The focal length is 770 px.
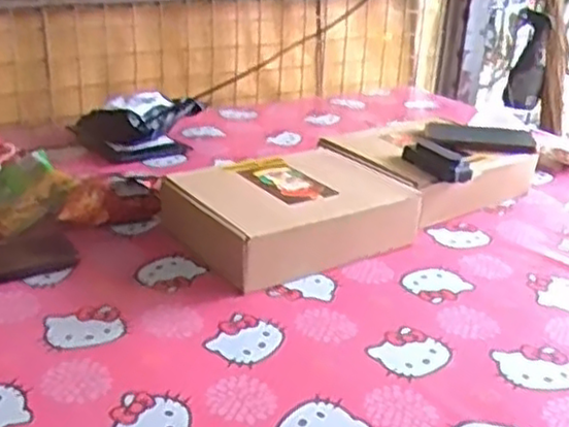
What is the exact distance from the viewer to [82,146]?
1.202 meters

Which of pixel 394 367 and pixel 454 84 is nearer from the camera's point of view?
pixel 394 367

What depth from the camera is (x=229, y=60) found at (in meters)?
1.516

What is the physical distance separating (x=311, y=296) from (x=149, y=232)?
0.782ft

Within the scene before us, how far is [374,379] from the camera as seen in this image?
0.720 metres

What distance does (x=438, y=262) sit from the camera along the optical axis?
0.951 meters

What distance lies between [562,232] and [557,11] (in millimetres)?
1092

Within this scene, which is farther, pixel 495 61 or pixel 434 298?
pixel 495 61

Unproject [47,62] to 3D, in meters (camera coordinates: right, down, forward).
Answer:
(-0.399, -0.255, 1.294)

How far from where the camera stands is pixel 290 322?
81.2 cm

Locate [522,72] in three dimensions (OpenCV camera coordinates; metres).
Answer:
(0.609, -0.361, 1.961)

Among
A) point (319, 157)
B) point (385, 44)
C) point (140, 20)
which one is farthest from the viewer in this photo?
point (385, 44)

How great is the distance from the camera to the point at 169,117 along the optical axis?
122.2 cm

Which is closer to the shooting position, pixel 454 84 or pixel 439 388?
pixel 439 388

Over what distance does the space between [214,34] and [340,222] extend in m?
0.696

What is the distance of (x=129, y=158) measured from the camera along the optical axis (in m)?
1.177

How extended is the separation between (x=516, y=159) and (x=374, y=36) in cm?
66.7

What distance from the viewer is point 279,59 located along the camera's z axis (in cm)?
158.3

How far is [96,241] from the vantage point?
936 millimetres

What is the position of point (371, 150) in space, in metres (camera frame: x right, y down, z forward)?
(0.123, -0.089, 1.081)

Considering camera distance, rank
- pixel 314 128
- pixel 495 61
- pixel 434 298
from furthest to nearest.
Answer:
pixel 495 61 > pixel 314 128 > pixel 434 298

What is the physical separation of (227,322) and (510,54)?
139.8cm

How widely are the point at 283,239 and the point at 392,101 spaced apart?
82.5 cm
